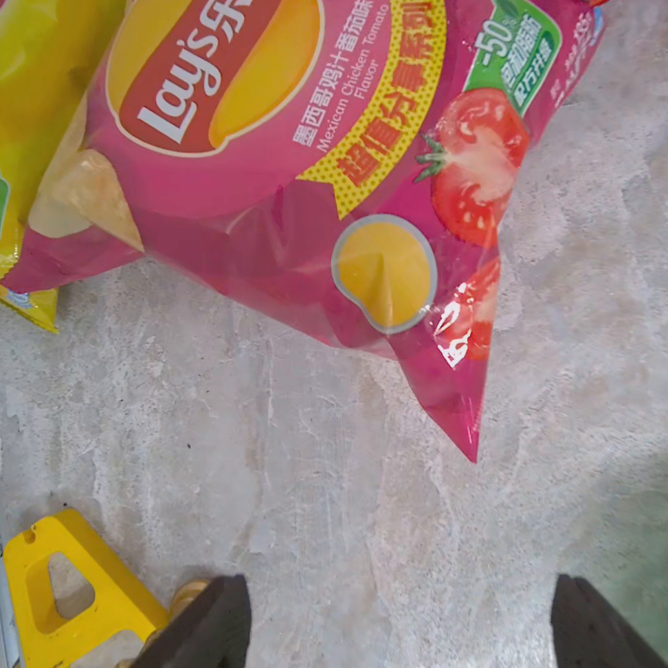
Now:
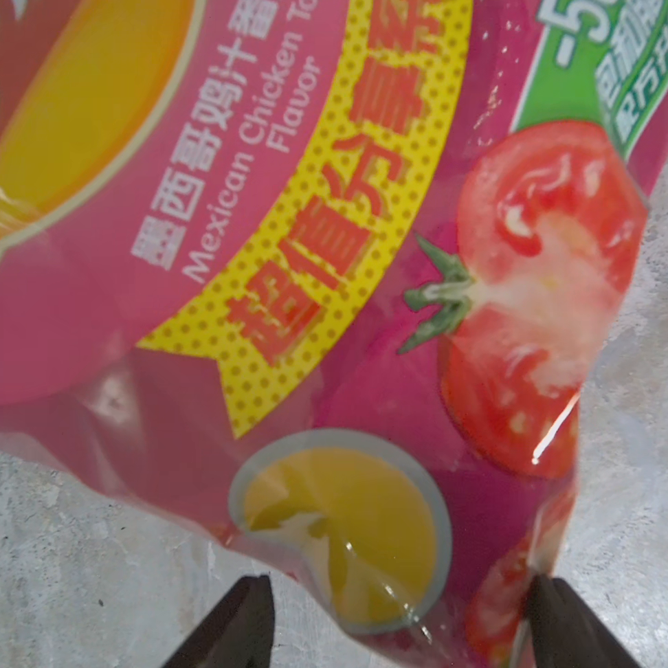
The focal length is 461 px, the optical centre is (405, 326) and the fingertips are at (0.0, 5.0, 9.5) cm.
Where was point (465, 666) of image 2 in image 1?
[440, 348]
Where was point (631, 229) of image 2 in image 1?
[520, 139]
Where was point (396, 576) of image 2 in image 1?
[412, 290]
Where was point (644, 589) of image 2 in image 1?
[567, 424]
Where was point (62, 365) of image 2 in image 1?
[257, 190]
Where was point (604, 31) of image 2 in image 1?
[504, 52]
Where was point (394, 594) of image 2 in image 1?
[411, 301]
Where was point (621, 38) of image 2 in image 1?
[513, 56]
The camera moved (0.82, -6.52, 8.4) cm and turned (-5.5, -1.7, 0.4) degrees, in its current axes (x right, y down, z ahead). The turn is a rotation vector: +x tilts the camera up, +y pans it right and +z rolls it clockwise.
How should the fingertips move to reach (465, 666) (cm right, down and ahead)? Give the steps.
Match in image 1: (440, 348)
Lens distortion: small
Corrected for the turn = (440, 348) rotated by (5.5, 1.7, -0.4) degrees = (454, 303)
Shift in y = 303 - 666 = -363 px
Pixels from centre = 303 - 326 = -23 px
Depth = (focal length * move down - pixels from centre * move ahead) / shift = (461 * (-6.52) - (-23) * 8.4) / (-363) = (-3005.72 - (-193.2)) / (-363) = -2812.52 / (-363) = 7.7 cm
Right of the camera: about 1.0 cm
Down from the camera: about 5.4 cm
Offset = (right, down, depth) - fingertips = (1.0, 5.4, 7.7) - (0.0, 5.0, 9.5) = (1.0, 0.4, -1.8) cm
Between the fingers? yes
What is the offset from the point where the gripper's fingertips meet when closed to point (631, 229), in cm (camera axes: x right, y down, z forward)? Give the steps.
Match in image 1: (520, 139)
Lens distortion: small, but non-square pixels can throw off triangulation
Estimated depth: about 7.8 cm
Right of the camera = (x - centre x) * depth / focal length = (631 - 405) * 7.8 / 461 = 3.8 cm
Down from the camera = (y - centre y) * depth / focal length = (229 - 326) * 7.8 / 461 = -1.6 cm
Offset = (right, down, depth) - fingertips = (3.8, -1.6, 7.8) - (0.0, 5.0, 9.5) = (3.8, -6.6, -1.7) cm
Between the fingers? no
